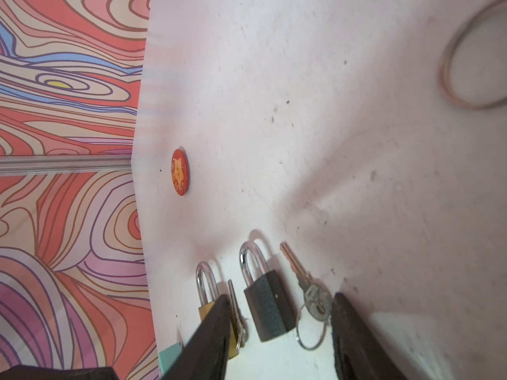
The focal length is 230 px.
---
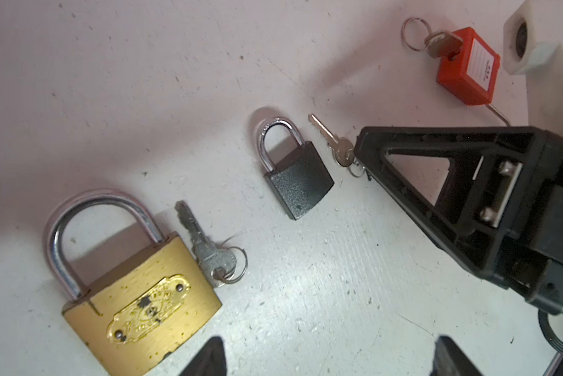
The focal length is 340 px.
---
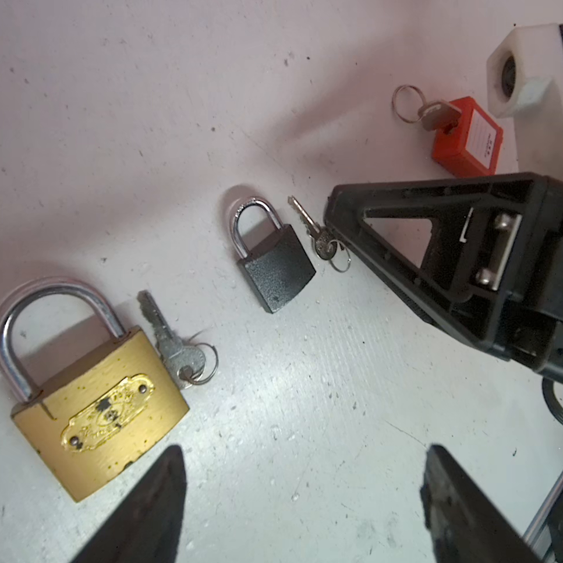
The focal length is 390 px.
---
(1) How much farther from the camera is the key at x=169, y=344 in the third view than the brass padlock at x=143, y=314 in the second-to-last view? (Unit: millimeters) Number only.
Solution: 29
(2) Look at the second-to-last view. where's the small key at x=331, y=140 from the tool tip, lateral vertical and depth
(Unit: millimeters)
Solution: right: 4 / up: 7 / forward: 132
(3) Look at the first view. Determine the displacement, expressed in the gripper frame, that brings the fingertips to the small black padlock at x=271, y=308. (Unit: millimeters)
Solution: left: 2 / down: 23 / forward: 15
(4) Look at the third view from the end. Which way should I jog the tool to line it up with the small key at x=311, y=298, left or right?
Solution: right
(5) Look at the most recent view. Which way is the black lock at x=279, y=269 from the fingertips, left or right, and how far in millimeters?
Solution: left: 10
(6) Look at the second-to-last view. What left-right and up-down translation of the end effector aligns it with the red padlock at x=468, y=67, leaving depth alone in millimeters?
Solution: right: 105 / up: 36
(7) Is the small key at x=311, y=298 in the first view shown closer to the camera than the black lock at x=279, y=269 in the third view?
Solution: Yes
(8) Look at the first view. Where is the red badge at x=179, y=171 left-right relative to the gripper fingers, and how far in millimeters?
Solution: left: 106
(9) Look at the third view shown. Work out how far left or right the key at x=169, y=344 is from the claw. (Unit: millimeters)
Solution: left: 56
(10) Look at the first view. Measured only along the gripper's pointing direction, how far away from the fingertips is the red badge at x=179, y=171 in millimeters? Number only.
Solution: 168
